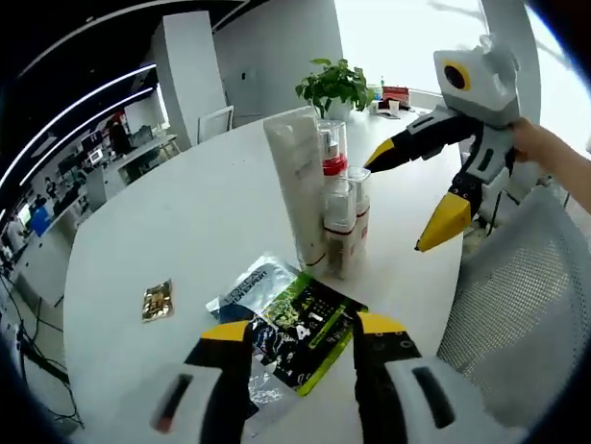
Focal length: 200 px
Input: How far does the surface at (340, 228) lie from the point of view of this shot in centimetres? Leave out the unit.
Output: 18.1
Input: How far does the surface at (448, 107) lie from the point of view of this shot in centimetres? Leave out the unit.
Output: 13.8
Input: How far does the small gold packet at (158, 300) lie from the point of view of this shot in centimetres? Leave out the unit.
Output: 23.8
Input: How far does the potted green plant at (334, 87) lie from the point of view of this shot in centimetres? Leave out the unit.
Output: 76.0
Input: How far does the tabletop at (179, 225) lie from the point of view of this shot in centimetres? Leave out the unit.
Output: 38.1
